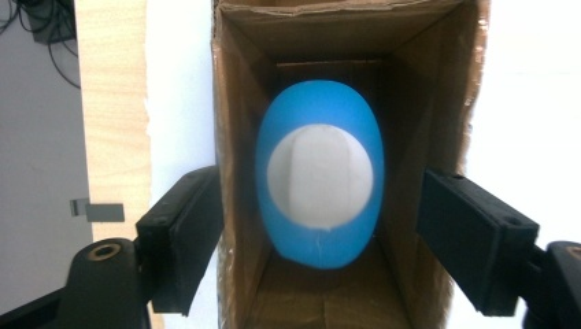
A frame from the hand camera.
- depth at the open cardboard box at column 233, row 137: 11.4 cm
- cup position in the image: Not in this picture
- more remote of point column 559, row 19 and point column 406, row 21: Point column 559, row 19
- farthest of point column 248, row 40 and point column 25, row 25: Point column 25, row 25
